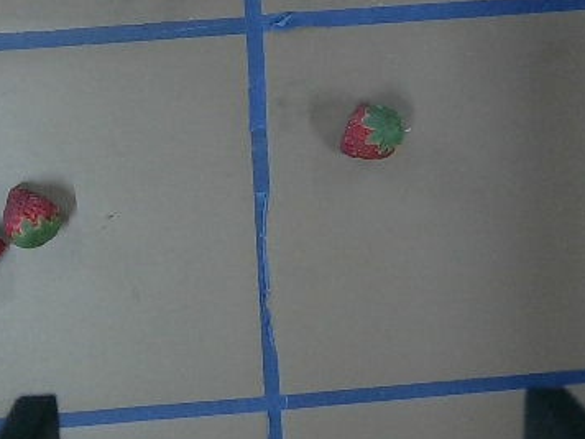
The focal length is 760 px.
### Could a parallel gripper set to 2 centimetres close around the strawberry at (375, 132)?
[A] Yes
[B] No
B

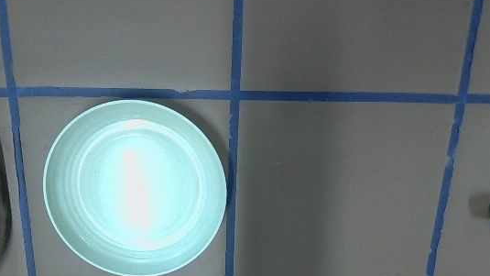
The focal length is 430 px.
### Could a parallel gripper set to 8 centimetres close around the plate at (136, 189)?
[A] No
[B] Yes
A

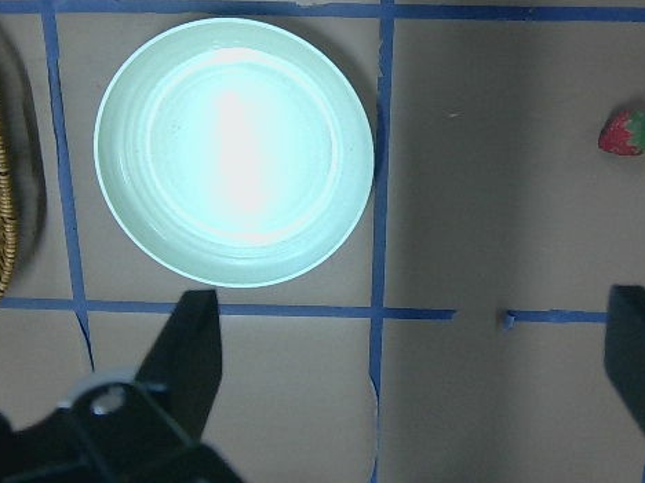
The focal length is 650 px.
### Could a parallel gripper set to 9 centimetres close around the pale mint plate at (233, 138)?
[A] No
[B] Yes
A

